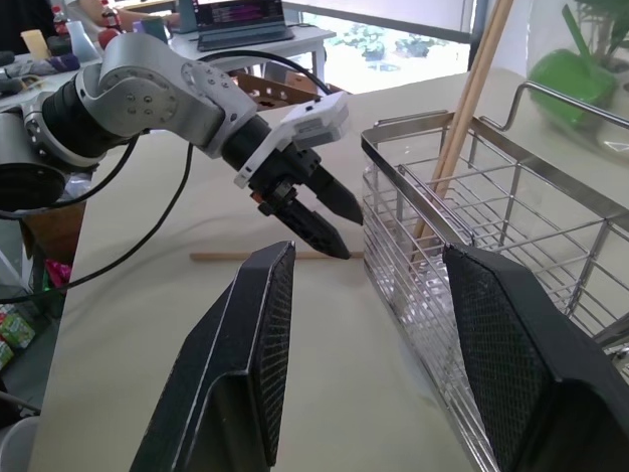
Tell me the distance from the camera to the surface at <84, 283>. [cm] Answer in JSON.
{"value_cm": 39.8}
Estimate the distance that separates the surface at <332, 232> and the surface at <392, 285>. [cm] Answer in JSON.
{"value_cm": 7.3}
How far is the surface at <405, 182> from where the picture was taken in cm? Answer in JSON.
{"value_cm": 22.8}
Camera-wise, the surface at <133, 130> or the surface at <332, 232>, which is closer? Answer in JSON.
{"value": "surface at <133, 130>"}
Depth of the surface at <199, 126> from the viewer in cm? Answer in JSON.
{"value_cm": 31.7}
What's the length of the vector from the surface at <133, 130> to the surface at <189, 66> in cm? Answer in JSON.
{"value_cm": 6.6}
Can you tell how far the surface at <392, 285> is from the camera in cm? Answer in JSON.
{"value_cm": 31.1}
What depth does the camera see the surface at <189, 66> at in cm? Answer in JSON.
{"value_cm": 30.6}
